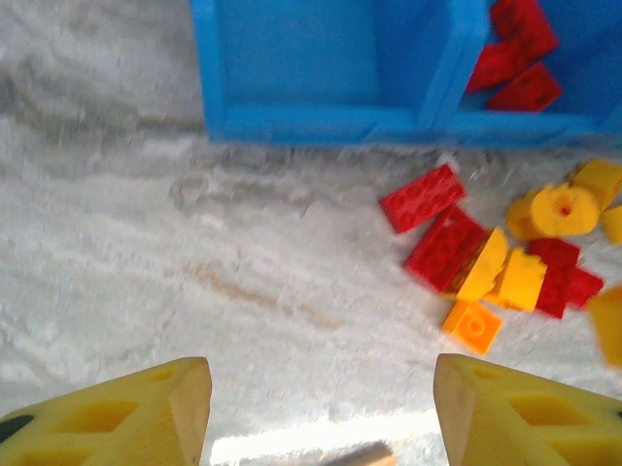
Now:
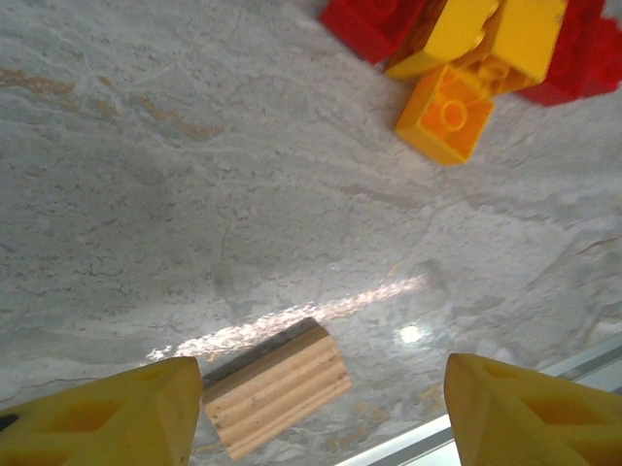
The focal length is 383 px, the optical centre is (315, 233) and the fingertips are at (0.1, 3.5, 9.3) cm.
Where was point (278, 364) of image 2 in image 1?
out of view
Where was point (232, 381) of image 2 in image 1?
out of view
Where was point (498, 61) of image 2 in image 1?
[504, 298]
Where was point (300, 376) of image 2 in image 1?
out of view
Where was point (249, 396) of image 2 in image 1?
out of view
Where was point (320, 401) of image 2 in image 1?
out of view
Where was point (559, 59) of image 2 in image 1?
[546, 296]
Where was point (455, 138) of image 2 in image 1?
[477, 341]
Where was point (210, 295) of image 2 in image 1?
[326, 417]
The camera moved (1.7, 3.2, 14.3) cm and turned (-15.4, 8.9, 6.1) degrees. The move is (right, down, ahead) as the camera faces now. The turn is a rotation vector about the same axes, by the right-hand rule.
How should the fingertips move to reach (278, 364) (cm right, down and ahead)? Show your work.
Match in image 1: out of view, so can't triangulate
Estimated depth ≈ 16.1 cm
Right of the camera = (x - centre x) * depth / focal length = (278 - 315) * 16.1 / 383 = -1.6 cm
Down from the camera = (y - centre y) * depth / focal length = (364 - 233) * 16.1 / 383 = 5.5 cm
From the fingertips = (right, down, depth) - fingertips = (-1.6, 5.5, 16.1) - (0.1, 3.5, 9.3) = (-1.7, 2.0, 6.8) cm
Is that point where the fingertips would close? no
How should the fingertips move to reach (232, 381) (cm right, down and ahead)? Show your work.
Match in image 1: out of view, so can't triangulate
Estimated depth ≈ 16.1 cm
Right of the camera = (x - centre x) * depth / focal length = (232 - 315) * 16.1 / 383 = -3.5 cm
Down from the camera = (y - centre y) * depth / focal length = (381 - 233) * 16.1 / 383 = 6.2 cm
From the fingertips = (right, down, depth) - fingertips = (-3.5, 6.2, 16.1) - (0.1, 3.5, 9.3) = (-3.6, 2.7, 6.8) cm
Is that point where the fingertips would close? no
